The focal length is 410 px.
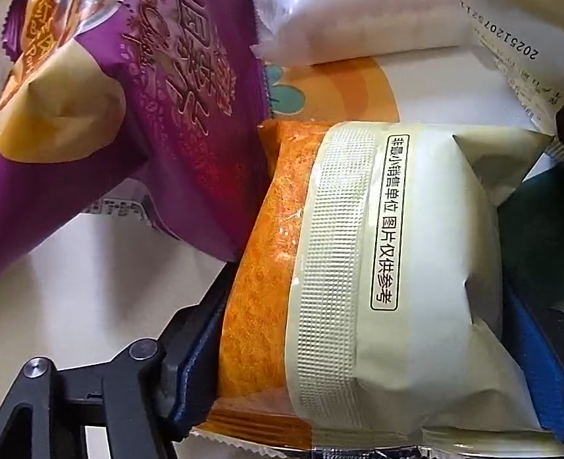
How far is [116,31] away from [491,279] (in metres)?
0.108

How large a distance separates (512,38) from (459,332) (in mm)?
71

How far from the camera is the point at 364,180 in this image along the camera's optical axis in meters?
0.087

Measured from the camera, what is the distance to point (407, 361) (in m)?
0.071

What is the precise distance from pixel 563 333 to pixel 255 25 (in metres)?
0.155

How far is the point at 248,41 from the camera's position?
14.8 cm

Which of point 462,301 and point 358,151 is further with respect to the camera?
point 358,151

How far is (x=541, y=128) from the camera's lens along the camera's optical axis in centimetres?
9.6

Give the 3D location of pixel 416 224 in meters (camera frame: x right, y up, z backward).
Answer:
(0.027, 0.001, -0.078)

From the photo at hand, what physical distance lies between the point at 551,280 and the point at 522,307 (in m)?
0.046

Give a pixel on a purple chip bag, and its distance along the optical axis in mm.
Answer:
[123,91], 90 mm

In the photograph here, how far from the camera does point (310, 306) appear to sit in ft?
0.268

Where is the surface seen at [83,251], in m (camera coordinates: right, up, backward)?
(-0.084, -0.012, -0.156)

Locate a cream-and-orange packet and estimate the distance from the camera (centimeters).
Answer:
(373, 277), 7.8 centimeters

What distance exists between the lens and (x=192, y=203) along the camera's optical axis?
10.7 centimetres

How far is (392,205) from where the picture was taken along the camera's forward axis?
0.082 metres

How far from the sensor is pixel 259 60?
155mm

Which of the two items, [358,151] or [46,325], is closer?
[358,151]

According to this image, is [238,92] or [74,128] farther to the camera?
[238,92]
